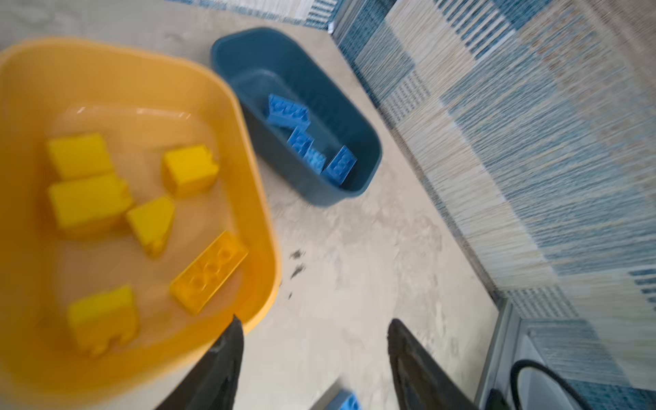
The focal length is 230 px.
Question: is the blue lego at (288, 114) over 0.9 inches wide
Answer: yes

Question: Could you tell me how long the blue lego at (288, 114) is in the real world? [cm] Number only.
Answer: 6.5

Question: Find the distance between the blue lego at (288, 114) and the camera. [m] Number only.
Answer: 0.339

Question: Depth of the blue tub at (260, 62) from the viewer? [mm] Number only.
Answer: 356

